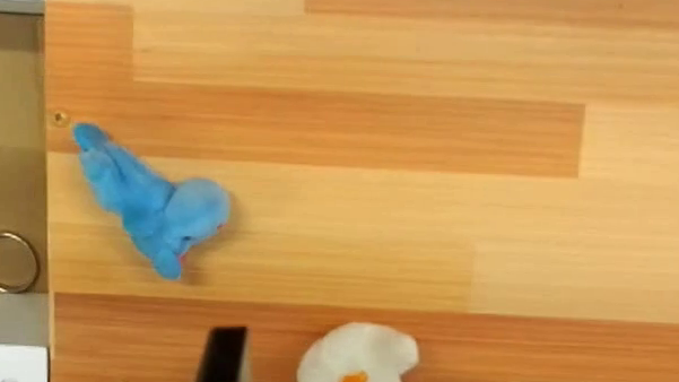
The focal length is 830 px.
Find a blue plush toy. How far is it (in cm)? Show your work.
Location: (175, 214)
Opposite edges: (73, 134), (201, 240)
Size in pixels = sqrt((201 - 73)**2 + (240 - 134)**2) = 166 px
Physical size ~ 6.6 cm
Distance from the camera = focal length * physical size / size in pixels = 830 * 6.6 / 166 = 33.0 cm
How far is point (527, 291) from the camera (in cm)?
36.5
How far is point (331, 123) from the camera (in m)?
0.353
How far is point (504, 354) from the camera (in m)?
0.371
